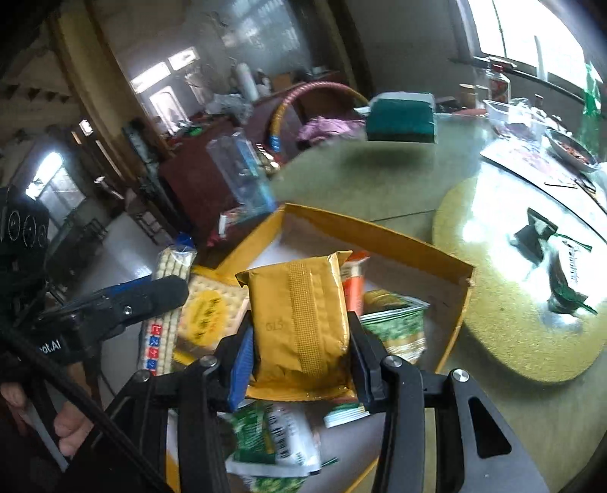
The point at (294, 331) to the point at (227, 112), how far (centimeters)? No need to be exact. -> 129 cm.
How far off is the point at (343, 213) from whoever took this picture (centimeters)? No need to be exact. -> 36 cm.
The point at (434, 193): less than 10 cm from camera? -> No.
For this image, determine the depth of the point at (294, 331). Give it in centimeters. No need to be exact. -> 10 cm.
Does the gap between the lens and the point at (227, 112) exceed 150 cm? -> No.
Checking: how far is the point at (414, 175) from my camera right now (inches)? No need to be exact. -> 14 in.
